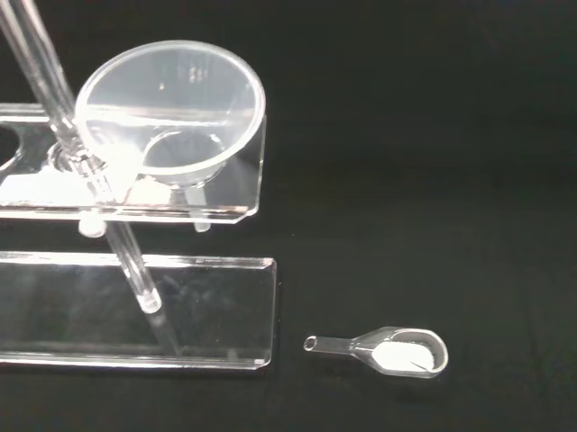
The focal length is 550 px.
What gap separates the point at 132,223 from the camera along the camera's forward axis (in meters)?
0.50

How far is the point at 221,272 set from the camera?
18.56 inches

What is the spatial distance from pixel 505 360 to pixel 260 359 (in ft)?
0.62

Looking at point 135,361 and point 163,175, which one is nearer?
point 163,175

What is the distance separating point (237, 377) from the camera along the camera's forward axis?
0.42m

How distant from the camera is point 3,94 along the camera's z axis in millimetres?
607

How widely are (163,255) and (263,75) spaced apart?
10.05 inches

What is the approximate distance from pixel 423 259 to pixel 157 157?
0.27 metres

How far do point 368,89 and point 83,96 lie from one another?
388mm

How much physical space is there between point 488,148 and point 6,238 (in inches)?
18.27

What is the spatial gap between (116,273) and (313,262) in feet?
0.55

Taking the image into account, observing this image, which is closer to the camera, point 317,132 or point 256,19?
point 317,132

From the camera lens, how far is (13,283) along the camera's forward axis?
18.40 inches

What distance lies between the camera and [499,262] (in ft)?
1.57

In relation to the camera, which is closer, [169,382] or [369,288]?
[169,382]

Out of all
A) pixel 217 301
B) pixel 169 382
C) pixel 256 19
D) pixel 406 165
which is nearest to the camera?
pixel 169 382

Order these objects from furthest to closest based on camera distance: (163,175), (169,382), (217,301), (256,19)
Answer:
(256,19), (217,301), (169,382), (163,175)

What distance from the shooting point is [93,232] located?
31.7 cm

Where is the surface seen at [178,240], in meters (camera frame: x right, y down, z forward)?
(-0.101, 0.021, 0.493)

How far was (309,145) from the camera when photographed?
1.843 ft

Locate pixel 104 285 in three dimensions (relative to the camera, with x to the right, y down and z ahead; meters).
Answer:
(-0.157, 0.058, 0.465)

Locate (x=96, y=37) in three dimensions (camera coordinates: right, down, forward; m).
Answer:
(-0.233, -0.216, 0.667)

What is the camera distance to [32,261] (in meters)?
0.48
